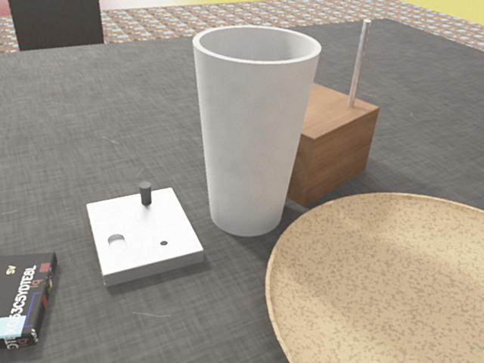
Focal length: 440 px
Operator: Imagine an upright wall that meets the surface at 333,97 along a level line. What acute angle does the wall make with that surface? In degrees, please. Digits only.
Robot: 90
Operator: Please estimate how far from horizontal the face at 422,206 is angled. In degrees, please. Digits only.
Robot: 29
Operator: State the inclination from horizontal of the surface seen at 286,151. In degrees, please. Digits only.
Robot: 85
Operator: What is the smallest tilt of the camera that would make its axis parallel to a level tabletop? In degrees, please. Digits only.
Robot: 34
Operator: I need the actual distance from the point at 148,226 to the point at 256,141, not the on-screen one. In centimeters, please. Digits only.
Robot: 8.6
